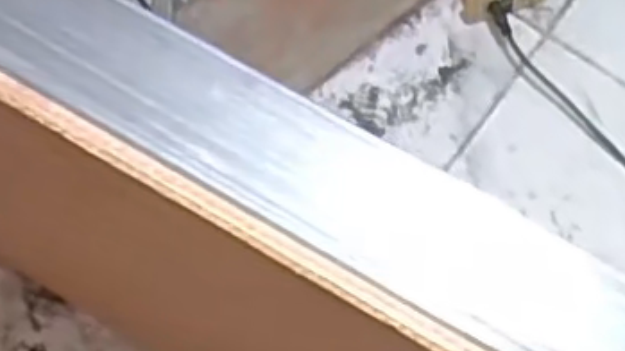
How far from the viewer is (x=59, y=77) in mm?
402

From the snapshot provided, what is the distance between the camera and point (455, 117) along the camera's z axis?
128.0 centimetres

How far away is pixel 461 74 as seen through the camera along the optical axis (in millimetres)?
1296

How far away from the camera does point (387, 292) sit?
0.374 m

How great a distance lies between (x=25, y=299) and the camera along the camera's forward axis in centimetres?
123.4

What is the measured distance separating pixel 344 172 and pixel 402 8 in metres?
0.966

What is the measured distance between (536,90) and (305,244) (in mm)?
949

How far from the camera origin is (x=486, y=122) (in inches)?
50.32

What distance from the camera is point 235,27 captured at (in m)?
1.317

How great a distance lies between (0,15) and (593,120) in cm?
96.7

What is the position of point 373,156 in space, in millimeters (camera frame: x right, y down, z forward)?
(22, -7, 382)

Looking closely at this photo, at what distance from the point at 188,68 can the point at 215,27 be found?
940 mm

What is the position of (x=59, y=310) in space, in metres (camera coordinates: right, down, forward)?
(-0.284, 0.152, 1.237)

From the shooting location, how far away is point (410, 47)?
130.6 centimetres

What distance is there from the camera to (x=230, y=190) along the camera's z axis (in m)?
0.384

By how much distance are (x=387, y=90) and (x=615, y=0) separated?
317mm

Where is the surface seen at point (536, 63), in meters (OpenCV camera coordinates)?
(0.280, -0.140, 1.286)

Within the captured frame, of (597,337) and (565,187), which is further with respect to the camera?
(565,187)

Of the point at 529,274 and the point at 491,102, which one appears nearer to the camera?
the point at 529,274

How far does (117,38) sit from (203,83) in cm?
3.8
